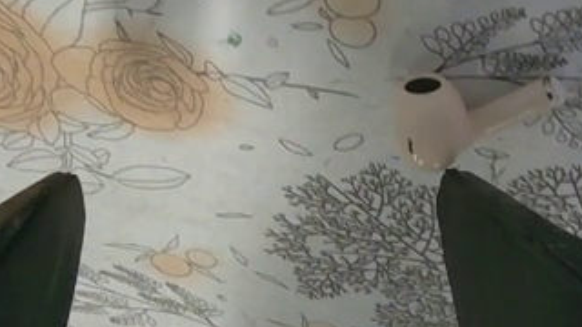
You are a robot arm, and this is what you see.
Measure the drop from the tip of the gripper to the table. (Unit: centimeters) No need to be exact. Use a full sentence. The tool tip's height over the table is 2 centimeters.
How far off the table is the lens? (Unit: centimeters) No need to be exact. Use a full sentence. The lens's height over the table is 11 centimeters.
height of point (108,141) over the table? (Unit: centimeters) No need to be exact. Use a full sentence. Relative to the table, the height of point (108,141) is 0 centimeters.
